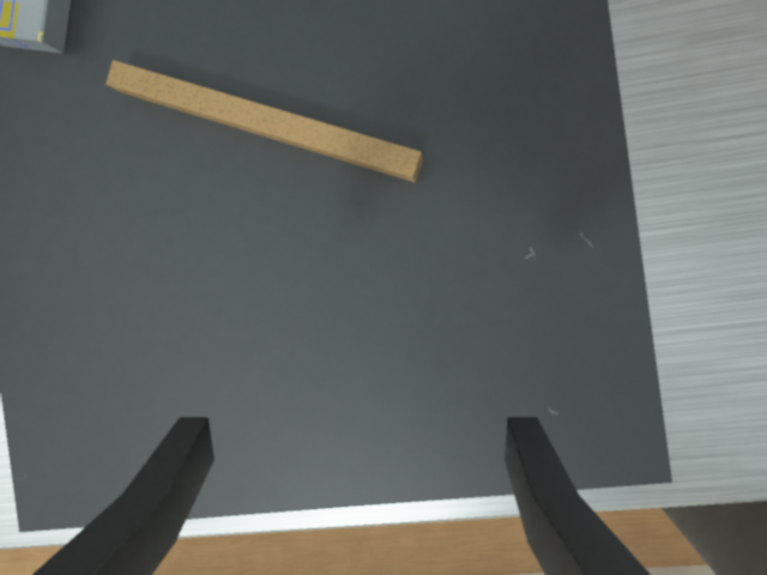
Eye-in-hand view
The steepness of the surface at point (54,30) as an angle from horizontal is 90 deg.
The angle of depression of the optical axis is 81 deg.
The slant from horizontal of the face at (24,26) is 0 deg.
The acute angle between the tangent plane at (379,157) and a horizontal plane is 0 deg.
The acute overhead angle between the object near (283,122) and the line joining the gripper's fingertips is 19 deg.
